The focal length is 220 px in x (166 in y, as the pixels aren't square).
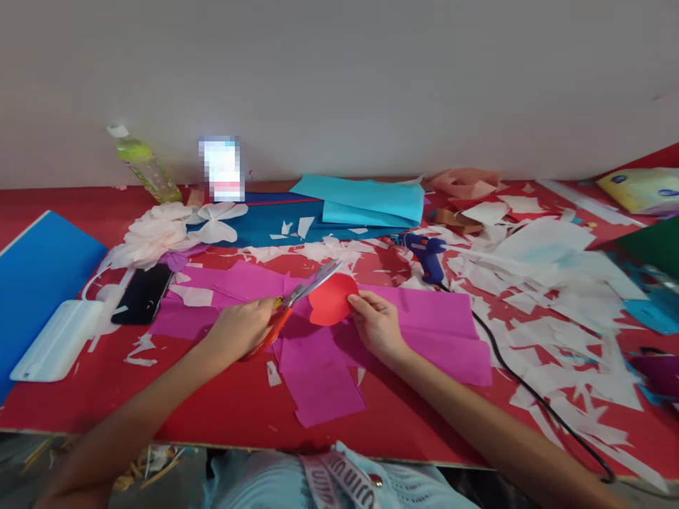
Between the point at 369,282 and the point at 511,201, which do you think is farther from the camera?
the point at 511,201

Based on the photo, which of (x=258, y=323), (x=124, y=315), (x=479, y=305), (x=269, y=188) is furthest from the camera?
(x=269, y=188)

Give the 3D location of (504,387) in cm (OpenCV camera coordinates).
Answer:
(21.0, 23.5, 36.3)

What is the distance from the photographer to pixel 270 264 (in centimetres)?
41.1

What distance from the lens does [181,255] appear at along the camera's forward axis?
38.0 cm

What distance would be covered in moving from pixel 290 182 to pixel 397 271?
35.7 centimetres

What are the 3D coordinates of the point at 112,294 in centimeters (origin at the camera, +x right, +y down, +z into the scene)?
(-40.2, 9.6, 30.6)

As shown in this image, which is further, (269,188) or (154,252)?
(269,188)

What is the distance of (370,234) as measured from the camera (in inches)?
19.55

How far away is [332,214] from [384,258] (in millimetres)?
159

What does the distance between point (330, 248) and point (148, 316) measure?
364 millimetres

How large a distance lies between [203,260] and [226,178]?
0.253 meters

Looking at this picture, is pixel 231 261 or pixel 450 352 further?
pixel 231 261

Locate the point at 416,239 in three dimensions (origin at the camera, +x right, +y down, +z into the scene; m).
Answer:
(0.120, -0.033, 0.416)

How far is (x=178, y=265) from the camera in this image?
1.201 ft

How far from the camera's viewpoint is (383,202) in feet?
1.681

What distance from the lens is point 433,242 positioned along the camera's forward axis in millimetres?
397

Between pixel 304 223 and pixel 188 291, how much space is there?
0.289 m

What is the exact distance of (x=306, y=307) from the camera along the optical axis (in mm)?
306

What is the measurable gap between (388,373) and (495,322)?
0.206 meters

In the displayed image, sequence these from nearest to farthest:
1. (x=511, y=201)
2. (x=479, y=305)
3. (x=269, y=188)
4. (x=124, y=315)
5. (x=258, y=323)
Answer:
(x=258, y=323) < (x=124, y=315) < (x=479, y=305) < (x=269, y=188) < (x=511, y=201)

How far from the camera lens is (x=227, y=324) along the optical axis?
9.32 inches

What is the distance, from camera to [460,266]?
19.14 inches
